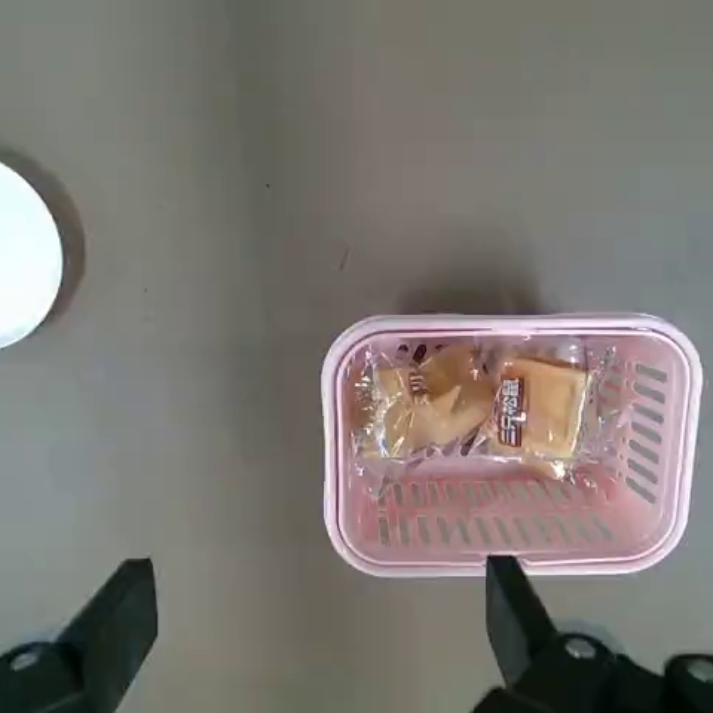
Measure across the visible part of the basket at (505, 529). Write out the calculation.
Actual span ≈ 27.6 cm
Edges: (326, 446), (695, 446)
Apparent span = 695 - 326 = 369 px
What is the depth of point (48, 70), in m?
0.52
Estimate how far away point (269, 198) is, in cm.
54.0
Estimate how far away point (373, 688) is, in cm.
62.9
